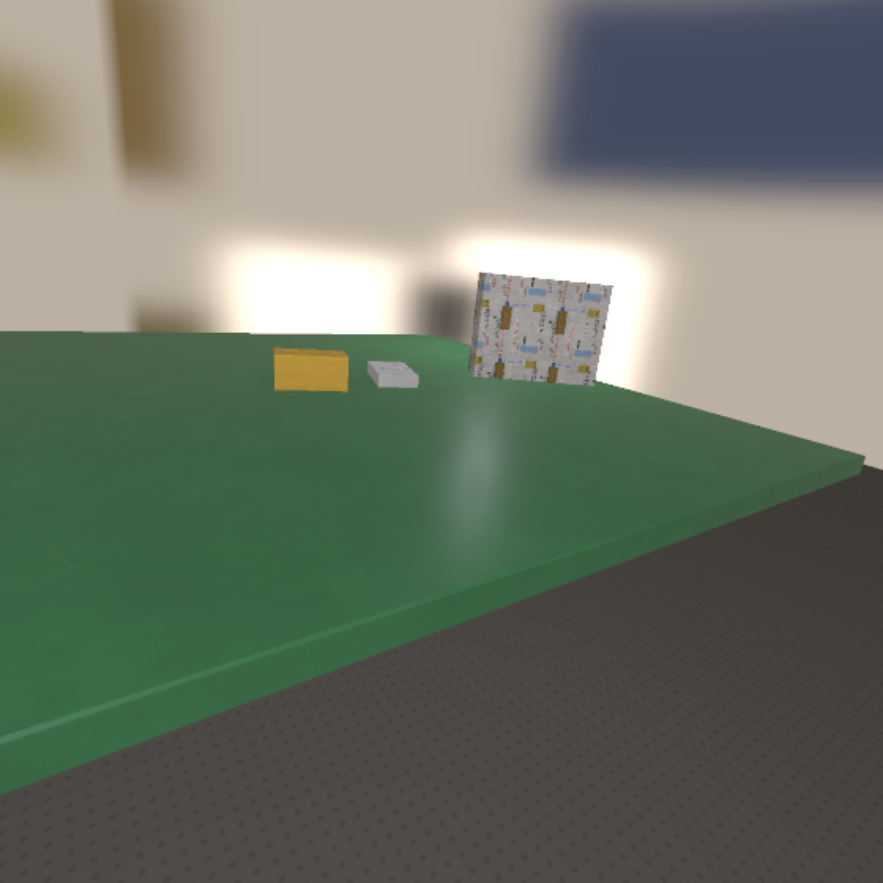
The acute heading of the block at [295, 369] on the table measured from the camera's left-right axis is 17 degrees.
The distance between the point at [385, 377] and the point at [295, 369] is 15.1 centimeters.
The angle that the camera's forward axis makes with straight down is 72 degrees.
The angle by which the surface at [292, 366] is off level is 90 degrees.
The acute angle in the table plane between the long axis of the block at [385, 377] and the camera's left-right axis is 73 degrees.
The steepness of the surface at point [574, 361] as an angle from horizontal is 90 degrees.
